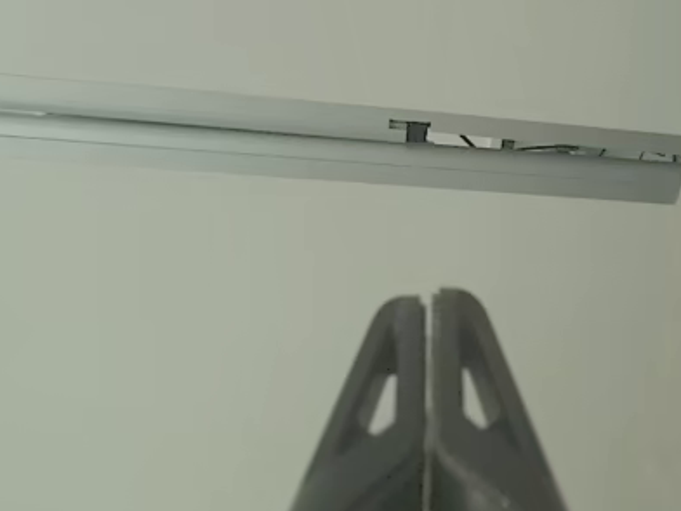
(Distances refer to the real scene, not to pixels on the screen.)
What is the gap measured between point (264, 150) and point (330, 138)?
5.8 centimetres

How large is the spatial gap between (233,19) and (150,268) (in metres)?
0.24

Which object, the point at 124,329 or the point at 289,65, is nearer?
the point at 289,65

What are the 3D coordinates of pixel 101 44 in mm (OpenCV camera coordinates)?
(-193, -171, 711)

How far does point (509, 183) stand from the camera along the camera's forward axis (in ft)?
2.44

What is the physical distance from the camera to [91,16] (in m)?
0.70

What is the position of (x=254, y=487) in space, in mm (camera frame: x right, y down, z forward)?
(-87, 237, 891)

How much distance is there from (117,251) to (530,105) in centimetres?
38.8

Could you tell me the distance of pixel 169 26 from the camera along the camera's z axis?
27.58 inches

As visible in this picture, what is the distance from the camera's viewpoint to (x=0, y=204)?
0.78 metres

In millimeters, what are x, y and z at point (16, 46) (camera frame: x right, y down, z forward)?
(-262, -170, 715)

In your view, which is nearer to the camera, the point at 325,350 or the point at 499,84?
the point at 499,84

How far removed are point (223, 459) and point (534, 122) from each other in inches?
17.90

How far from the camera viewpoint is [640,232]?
2.479 feet

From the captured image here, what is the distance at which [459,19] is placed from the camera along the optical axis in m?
0.68

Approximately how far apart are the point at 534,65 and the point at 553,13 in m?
0.04

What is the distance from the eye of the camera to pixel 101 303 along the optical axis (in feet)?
2.67

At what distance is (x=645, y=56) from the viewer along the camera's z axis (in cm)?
68.5

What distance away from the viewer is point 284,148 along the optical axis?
0.74 metres

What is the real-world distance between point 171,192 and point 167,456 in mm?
283
